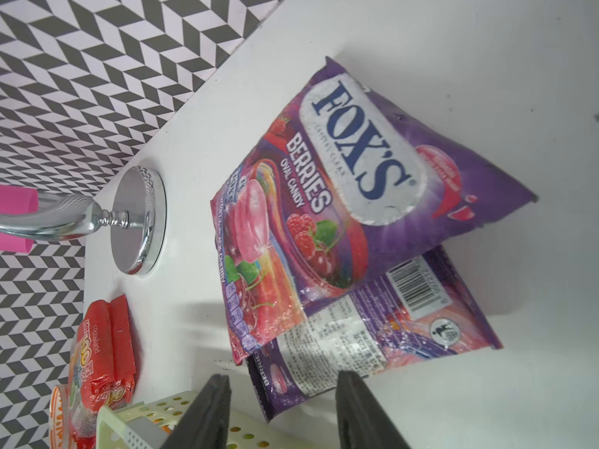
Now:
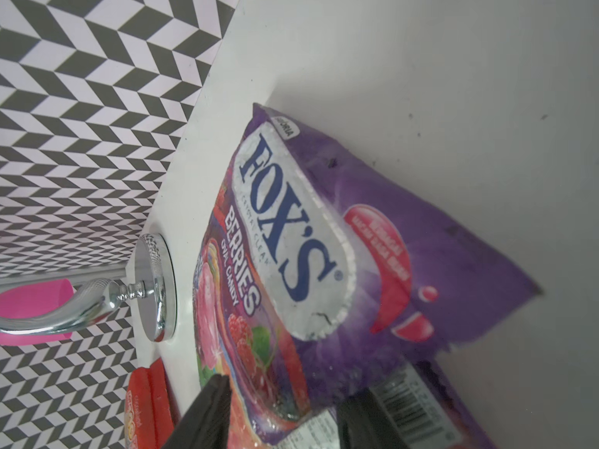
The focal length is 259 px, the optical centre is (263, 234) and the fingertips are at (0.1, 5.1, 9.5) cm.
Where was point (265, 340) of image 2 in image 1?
[331, 229]
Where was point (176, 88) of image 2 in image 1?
[219, 29]
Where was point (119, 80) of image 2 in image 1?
out of view
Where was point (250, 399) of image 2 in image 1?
[303, 276]
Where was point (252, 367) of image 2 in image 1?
[310, 251]
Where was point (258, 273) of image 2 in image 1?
[332, 182]
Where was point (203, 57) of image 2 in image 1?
[255, 9]
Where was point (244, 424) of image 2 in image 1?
[290, 296]
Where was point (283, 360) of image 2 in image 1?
[348, 241]
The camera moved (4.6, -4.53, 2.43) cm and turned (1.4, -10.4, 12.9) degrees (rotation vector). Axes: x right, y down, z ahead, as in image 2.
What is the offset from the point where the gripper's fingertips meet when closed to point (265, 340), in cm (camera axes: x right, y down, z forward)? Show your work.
In image 1: (331, 229)
Lens distortion: small
With the camera's turn undone = (331, 229) rotated by (-1.4, 10.4, -12.9) degrees = (381, 214)
Disparity in y = 214 - 340 = -126 px
Pixels from centre = 214 - 234 = -20 px
Depth = (focal length × move down - pixels from centre × move ahead) / disparity = (259 × (-4.53) - (-20) × 2.43) / (-126) = (-1173.27 - (-48.6)) / (-126) = -1124.67 / (-126) = 8.9 cm
Right of the camera ≈ 0.0 cm
Down from the camera ≈ 3.4 cm
Offset = (right, down, depth) - fingertips = (0.0, 3.4, 8.9) - (0.1, 5.1, 9.5) = (-0.1, -1.7, -0.6) cm
If I closed now, would that point be between the fingertips? maybe
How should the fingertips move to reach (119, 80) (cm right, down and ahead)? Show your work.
In image 1: out of view, so can't triangulate
Depth by eye ≈ 22.7 cm
Right of the camera ≈ -12.8 cm
Down from the camera ≈ -12.6 cm
Offset = (right, down, depth) - fingertips = (-12.8, -12.6, 22.7) - (0.1, 5.1, 9.5) = (-12.9, -17.7, 13.2) cm
If I closed now, would that point be between the fingertips? no
